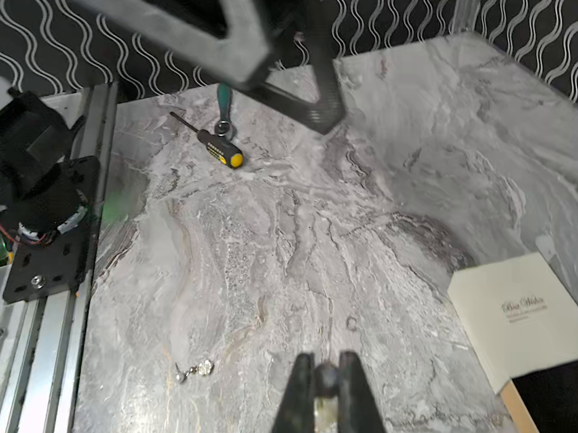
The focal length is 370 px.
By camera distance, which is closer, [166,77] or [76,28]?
[76,28]

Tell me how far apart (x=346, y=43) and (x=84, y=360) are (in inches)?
26.20

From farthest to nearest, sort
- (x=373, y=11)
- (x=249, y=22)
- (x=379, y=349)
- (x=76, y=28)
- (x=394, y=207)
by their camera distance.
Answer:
(x=373, y=11) > (x=76, y=28) > (x=394, y=207) > (x=379, y=349) > (x=249, y=22)

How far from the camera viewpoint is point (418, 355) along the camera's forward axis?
1.126ft

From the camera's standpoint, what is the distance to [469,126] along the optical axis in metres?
0.525

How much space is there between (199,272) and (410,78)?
47.0 cm

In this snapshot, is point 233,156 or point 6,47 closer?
point 233,156

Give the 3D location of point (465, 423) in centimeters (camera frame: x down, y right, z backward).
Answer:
(15.7, 14.7, -30.9)

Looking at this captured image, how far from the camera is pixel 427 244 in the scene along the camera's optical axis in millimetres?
411

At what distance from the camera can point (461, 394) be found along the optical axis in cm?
32.1

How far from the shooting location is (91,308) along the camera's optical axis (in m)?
0.416

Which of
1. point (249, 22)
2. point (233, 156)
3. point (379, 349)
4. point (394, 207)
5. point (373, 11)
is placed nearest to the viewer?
point (249, 22)

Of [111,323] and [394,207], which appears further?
[394,207]

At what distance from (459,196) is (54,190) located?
47.7 centimetres

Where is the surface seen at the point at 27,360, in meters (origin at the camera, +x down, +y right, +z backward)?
(0.122, -0.241, -0.394)

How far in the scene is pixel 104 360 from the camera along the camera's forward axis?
1.250 ft

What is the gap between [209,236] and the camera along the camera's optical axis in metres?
0.455

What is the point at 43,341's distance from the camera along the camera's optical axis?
1.311ft

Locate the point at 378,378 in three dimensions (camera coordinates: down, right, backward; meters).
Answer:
(0.132, 0.082, -0.338)

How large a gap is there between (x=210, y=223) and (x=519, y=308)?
1.123 feet

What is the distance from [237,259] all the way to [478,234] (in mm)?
279

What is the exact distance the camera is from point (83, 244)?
1.498 feet
